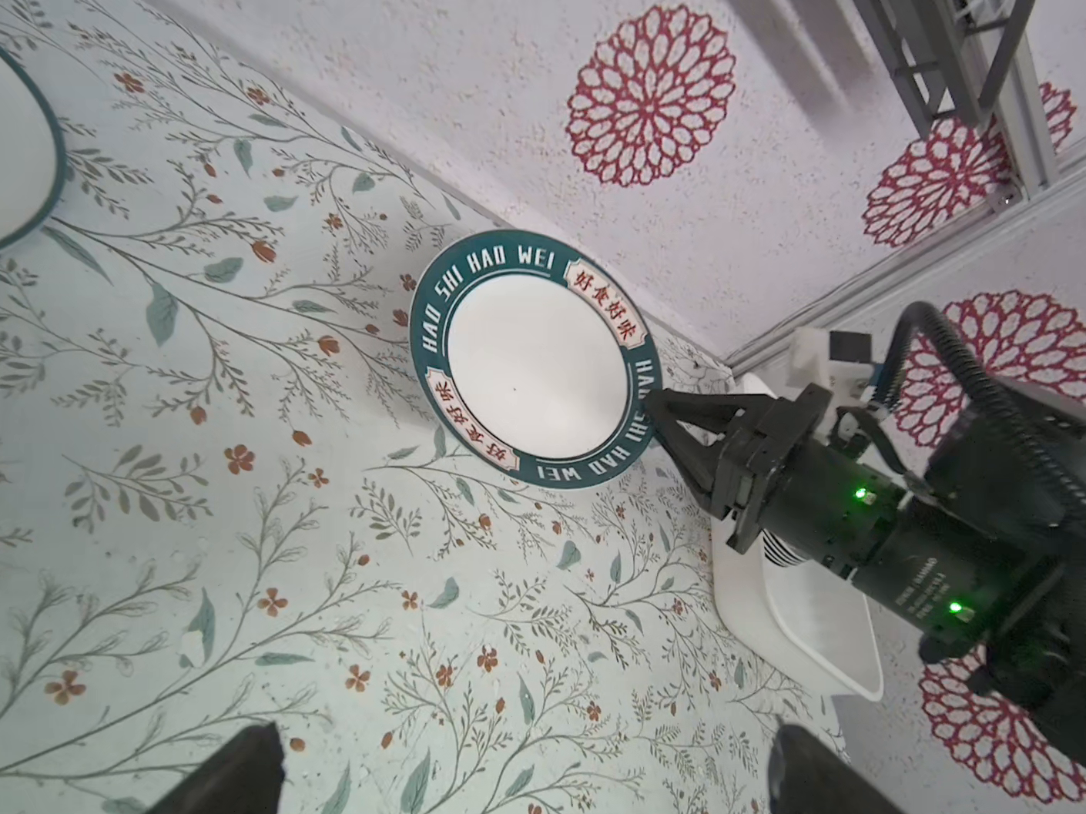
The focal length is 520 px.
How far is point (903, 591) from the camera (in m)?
0.247
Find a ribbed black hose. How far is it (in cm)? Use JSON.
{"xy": [985, 393], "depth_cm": 21.6}
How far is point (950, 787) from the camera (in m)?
0.610
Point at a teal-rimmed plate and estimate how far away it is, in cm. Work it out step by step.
Position in the image: (533, 344)
Edge pixels: (430, 265), (641, 452)
Size in pixels = √((641 - 430)² + (452 - 265)²) = 282 px
Actual size ≈ 17.4 cm
Distance = focal length · actual size / size in pixels = 520 · 17.4 / 282 = 32.1 cm
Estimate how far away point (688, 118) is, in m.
0.528
